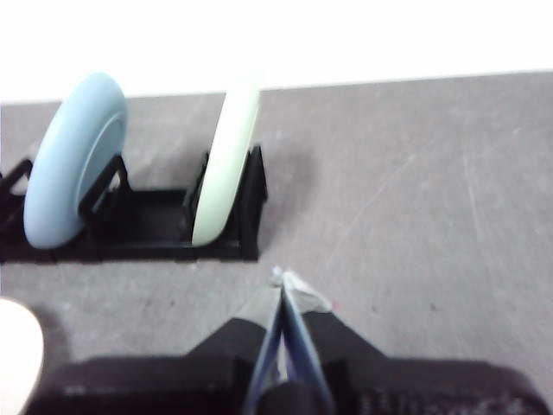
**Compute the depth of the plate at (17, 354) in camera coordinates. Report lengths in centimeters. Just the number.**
34.6

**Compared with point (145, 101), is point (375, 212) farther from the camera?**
No.

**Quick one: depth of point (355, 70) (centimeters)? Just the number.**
76.0

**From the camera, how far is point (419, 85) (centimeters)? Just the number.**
73.5

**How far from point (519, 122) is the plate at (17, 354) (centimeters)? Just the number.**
70.2

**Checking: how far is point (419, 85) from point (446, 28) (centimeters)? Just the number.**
10.5

